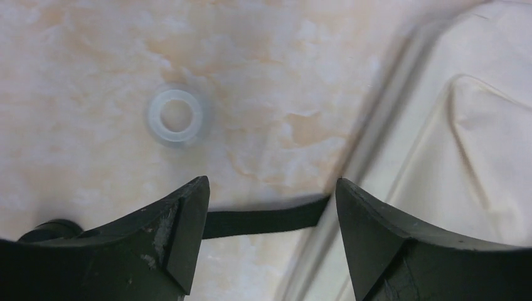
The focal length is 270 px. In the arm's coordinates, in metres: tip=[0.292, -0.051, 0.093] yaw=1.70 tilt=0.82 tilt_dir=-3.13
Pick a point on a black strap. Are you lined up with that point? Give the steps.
Black strap: pixel (266, 221)
Going straight down, the gripper lands at: (258, 168)
Error right in the picture ~ 0.007 m
Error up in the picture ~ -0.045 m
Picture right, in the arm's axes = (cos(yaw), sin(yaw)) = (cos(1.70), sin(1.70)) = (-0.129, 0.992)
Picture up, in the arm's axes = (-sin(yaw), cos(yaw)) = (-0.992, -0.129)
Move = error right * picture right + error up * picture up = 0.007 * (-0.129, 0.992) + (-0.045) * (-0.992, -0.129) = (0.044, 0.013) m
Goal = tip + move = (0.292, -0.051) + (0.044, 0.013) = (0.336, -0.038) m
Length of the move = sqrt(0.044**2 + 0.013**2) = 0.046 m
Lined up (within 0.02 m)? 0.046 >= 0.02, so no
